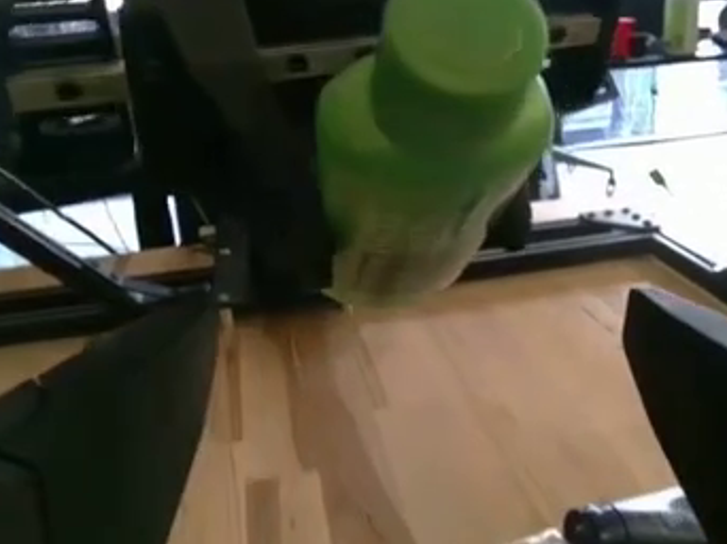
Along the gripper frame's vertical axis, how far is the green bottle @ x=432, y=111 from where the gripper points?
About 33 millimetres up.

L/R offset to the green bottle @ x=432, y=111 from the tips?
For the green bottle @ x=432, y=111: 2 millimetres left.

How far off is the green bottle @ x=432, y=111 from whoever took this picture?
93 millimetres, roughly.

